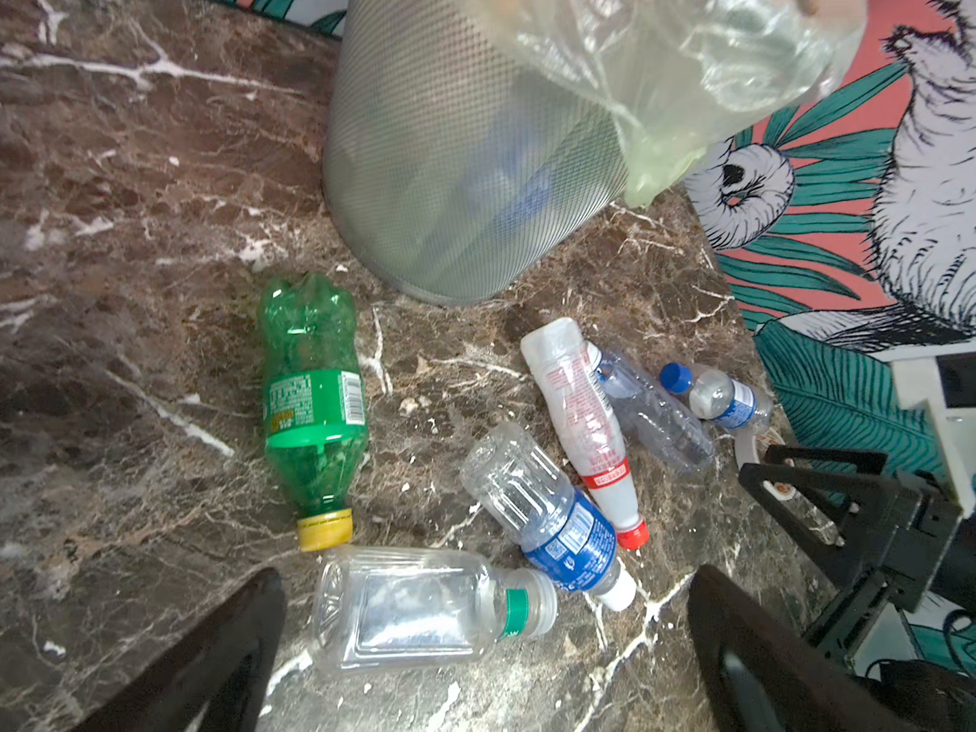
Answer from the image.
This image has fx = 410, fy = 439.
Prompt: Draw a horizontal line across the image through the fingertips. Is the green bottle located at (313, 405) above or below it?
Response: above

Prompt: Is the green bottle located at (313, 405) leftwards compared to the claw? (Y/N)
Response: Y

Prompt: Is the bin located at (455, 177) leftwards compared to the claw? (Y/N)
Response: Y

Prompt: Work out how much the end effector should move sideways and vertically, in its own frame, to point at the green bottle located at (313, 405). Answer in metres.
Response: left: 0.096 m / down: 0.045 m

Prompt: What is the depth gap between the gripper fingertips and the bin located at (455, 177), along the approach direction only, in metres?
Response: 0.207 m

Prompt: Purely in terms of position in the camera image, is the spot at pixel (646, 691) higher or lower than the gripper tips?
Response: lower

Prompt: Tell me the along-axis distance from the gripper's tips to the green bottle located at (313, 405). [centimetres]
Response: 14.1 cm

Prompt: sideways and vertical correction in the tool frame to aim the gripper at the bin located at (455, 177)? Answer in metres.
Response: left: 0.013 m / up: 0.065 m

